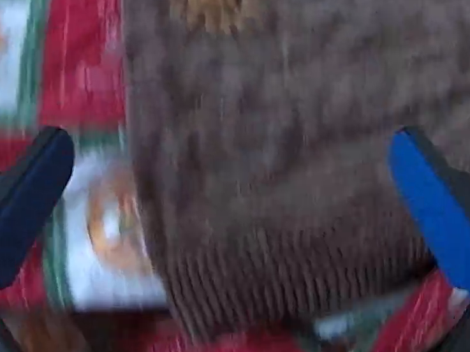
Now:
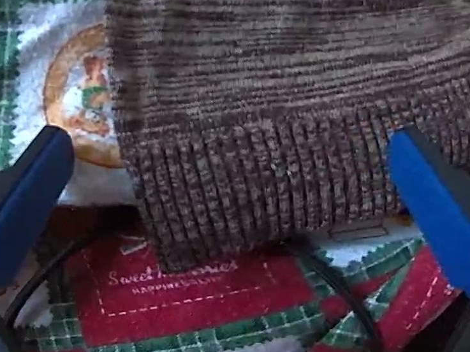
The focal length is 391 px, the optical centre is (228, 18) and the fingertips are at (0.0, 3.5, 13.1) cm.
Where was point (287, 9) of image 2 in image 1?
[275, 150]
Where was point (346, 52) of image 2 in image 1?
[325, 177]
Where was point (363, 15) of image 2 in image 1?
[338, 145]
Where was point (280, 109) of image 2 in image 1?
[271, 227]
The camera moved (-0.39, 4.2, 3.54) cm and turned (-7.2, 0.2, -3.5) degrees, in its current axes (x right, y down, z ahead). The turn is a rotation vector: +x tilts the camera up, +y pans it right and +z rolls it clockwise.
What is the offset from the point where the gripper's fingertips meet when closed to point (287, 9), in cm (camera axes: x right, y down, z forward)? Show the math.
Same point in image 1: (275, 150)
Lens distortion: small
Corrected for the turn = (275, 150) rotated by (7.2, -0.2, 3.5) degrees = (266, 100)
Shift in y = 100 - 9 = 91 px
Pixels from centre = 100 - 18 = 82 px
Depth = (focal length × move down - pixels from centre × move ahead) / shift = (391 × 4.2 - 82 × 3.54) / 91 = (1642.2 - 290.28) / 91 = 1351.92 / 91 = 14.9 cm
Right of the camera = (x - centre x) × depth / focal length = (287 - 228) × 14.9 / 391 = 2.2 cm
Down from the camera = (y - centre y) × depth / focal length = (9 - 18) × 14.9 / 391 = -0.3 cm
From the fingertips = (right, down, depth) - fingertips = (2.2, -0.3, 14.9) - (0.0, 3.5, 13.1) = (2.2, -3.8, 1.8) cm
Between the fingers? no
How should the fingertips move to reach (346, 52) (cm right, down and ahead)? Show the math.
Same point in image 1: (325, 177)
Lens distortion: too large to triangulate
Estimated depth ≈ 13.7 cm
Right of the camera ≈ 4.3 cm
Down from the camera ≈ 1.2 cm
From the fingertips = (right, down, depth) - fingertips = (4.3, 1.2, 13.7) - (0.0, 3.5, 13.1) = (4.3, -2.3, 0.6) cm
Between the fingers? no
